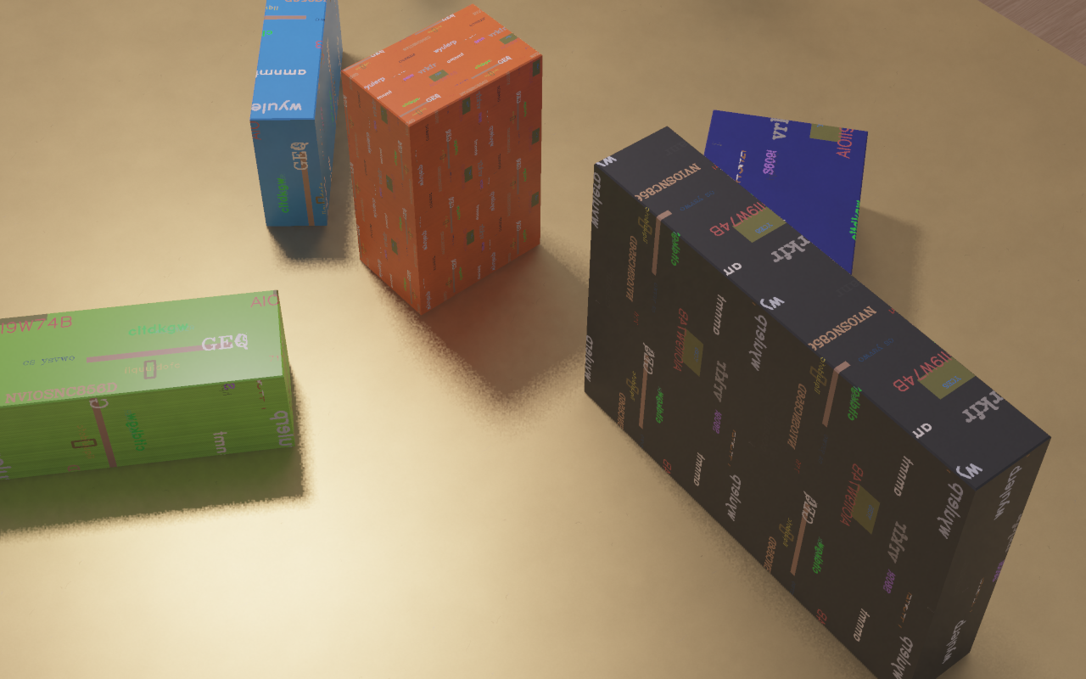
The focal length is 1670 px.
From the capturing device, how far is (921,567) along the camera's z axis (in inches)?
31.39

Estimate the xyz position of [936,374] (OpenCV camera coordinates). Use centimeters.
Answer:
(18.3, 1.6, 77.8)

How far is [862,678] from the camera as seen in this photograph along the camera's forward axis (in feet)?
2.893

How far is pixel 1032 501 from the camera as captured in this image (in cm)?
96.0

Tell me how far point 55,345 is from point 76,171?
22.7cm

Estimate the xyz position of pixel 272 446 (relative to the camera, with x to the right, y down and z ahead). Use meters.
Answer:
(-0.158, 0.062, 0.977)

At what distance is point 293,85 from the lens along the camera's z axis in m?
1.056

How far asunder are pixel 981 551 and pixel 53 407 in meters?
0.499

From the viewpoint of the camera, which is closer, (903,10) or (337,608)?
(337,608)

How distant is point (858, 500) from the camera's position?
816mm

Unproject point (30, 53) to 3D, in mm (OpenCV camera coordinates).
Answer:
(-374, -209, 1221)

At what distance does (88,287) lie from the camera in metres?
1.065

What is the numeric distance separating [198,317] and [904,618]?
427 mm

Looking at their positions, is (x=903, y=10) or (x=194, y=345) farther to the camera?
(x=903, y=10)

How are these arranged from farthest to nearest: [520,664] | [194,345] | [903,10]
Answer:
[903,10], [194,345], [520,664]

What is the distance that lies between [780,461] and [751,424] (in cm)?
2.4

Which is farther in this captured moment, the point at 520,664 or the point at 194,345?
the point at 194,345

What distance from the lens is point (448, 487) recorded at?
96.2 centimetres

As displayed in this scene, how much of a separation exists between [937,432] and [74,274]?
1.902 feet

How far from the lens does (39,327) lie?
956mm

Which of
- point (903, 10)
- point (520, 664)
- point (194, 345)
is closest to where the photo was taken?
point (520, 664)

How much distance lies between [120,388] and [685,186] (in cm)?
33.1

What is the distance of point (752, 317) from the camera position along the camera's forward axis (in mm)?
817
